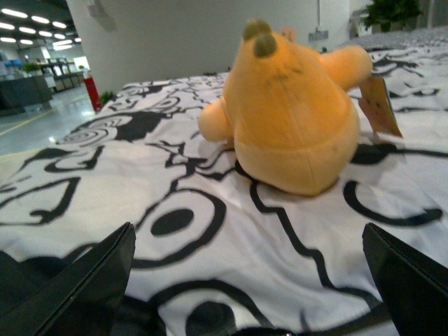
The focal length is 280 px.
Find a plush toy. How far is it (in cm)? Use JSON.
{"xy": [285, 111], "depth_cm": 18.5}
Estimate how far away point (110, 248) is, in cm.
8.2
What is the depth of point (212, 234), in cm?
20.3
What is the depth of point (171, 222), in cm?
21.9
